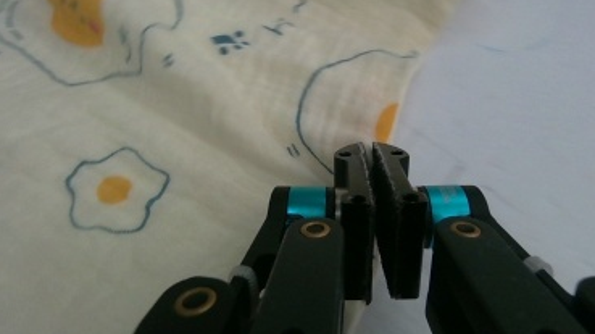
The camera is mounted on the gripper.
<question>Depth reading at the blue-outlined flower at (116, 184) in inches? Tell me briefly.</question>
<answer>Approximately 3.6 inches.</answer>
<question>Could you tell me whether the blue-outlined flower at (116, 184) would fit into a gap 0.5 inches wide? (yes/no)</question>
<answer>no</answer>
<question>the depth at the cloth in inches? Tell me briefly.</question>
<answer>Somewhere near 4.0 inches.</answer>
